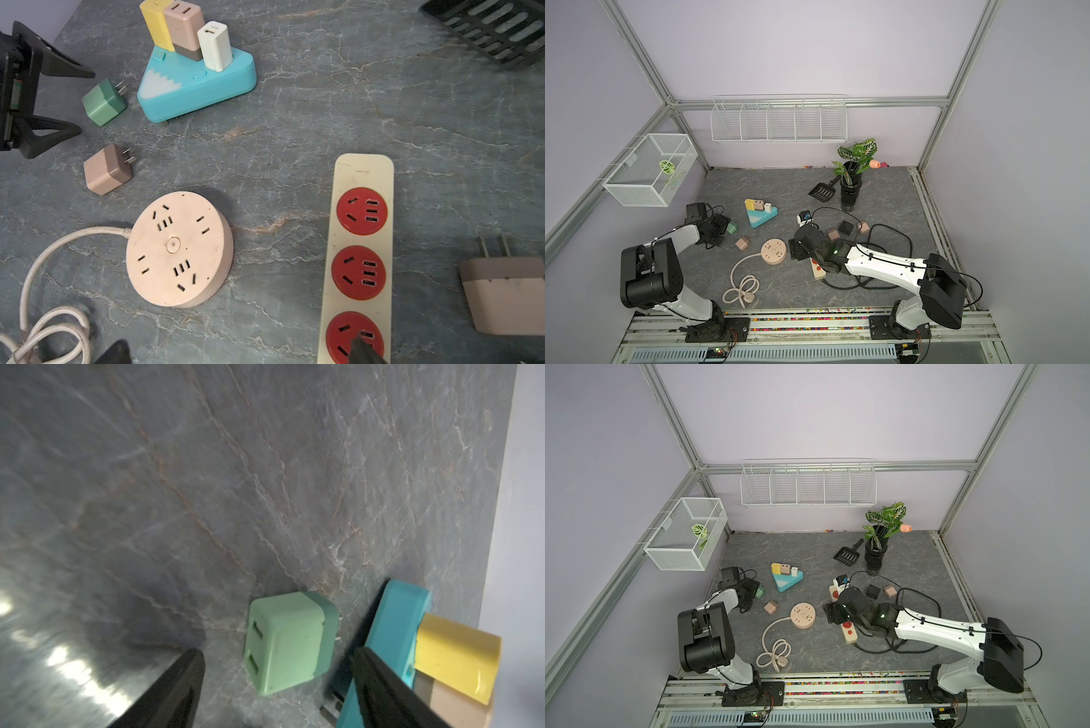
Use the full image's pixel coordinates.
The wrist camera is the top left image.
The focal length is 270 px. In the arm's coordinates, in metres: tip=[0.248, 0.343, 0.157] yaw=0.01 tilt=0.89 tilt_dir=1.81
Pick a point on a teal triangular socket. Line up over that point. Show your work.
Teal triangular socket: pixel (199, 90)
Going straight down, the gripper lands at: (283, 340)
Offset right in the image ≈ -0.072 m
Offset up in the image ≈ 0.230 m
Image right, in the arm's axes = (cos(yaw), sin(yaw)) = (cos(0.01), sin(0.01)) = (1.000, 0.010)
Image up, in the arm's axes = (-sin(yaw), cos(yaw)) = (-0.010, 1.000)
Move = offset right * image right + offset up * image up = -0.072 * (1.000, 0.010) + 0.230 * (-0.010, 1.000) = (-0.074, 0.229) m
New position = tip + move = (0.248, 0.343) + (-0.074, 0.229) = (0.174, 0.572) m
Distance to move = sqrt((-0.074)^2 + 0.229^2) = 0.241 m
Lined up to begin with (within 0.02 m)? 0.241 >= 0.02, so no
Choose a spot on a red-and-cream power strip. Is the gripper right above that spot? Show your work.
Red-and-cream power strip: pixel (362, 169)
Going straight down, the gripper lands at: (283, 340)
Offset right in the image ≈ 0.075 m
Offset up in the image ≈ 0.123 m
Image right, in the arm's axes = (cos(yaw), sin(yaw)) = (cos(0.01), sin(0.01)) = (1.000, 0.010)
Image up, in the arm's axes = (-sin(yaw), cos(yaw)) = (-0.010, 1.000)
Move = offset right * image right + offset up * image up = 0.075 * (1.000, 0.010) + 0.123 * (-0.010, 1.000) = (0.074, 0.124) m
New position = tip + move = (0.248, 0.343) + (0.074, 0.124) = (0.322, 0.467) m
Distance to move = sqrt(0.074^2 + 0.124^2) = 0.144 m
Lined up (within 0.02 m)? 0.144 >= 0.02, so no
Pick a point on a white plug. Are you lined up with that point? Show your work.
White plug: pixel (216, 46)
Going straight down, the gripper lands at: (283, 340)
Offset right in the image ≈ -0.044 m
Offset up in the image ≈ 0.251 m
Image right, in the arm's axes = (cos(yaw), sin(yaw)) = (cos(0.01), sin(0.01)) = (1.000, 0.010)
Image up, in the arm's axes = (-sin(yaw), cos(yaw)) = (-0.010, 1.000)
Move = offset right * image right + offset up * image up = -0.044 * (1.000, 0.010) + 0.251 * (-0.010, 1.000) = (-0.047, 0.251) m
New position = tip + move = (0.248, 0.343) + (-0.047, 0.251) = (0.201, 0.594) m
Distance to move = sqrt((-0.047)^2 + 0.251^2) = 0.255 m
Lined up (within 0.02 m)? 0.255 >= 0.02, so no
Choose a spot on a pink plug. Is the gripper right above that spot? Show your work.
Pink plug: pixel (182, 27)
Going straight down, the gripper lands at: (283, 340)
Offset right in the image ≈ -0.077 m
Offset up in the image ≈ 0.274 m
Image right, in the arm's axes = (cos(yaw), sin(yaw)) = (cos(0.01), sin(0.01)) = (1.000, 0.010)
Image up, in the arm's axes = (-sin(yaw), cos(yaw)) = (-0.010, 1.000)
Move = offset right * image right + offset up * image up = -0.077 * (1.000, 0.010) + 0.274 * (-0.010, 1.000) = (-0.080, 0.273) m
New position = tip + move = (0.248, 0.343) + (-0.080, 0.273) = (0.168, 0.616) m
Distance to move = sqrt((-0.080)^2 + 0.273^2) = 0.284 m
Lined up (within 0.02 m)? 0.284 >= 0.02, so no
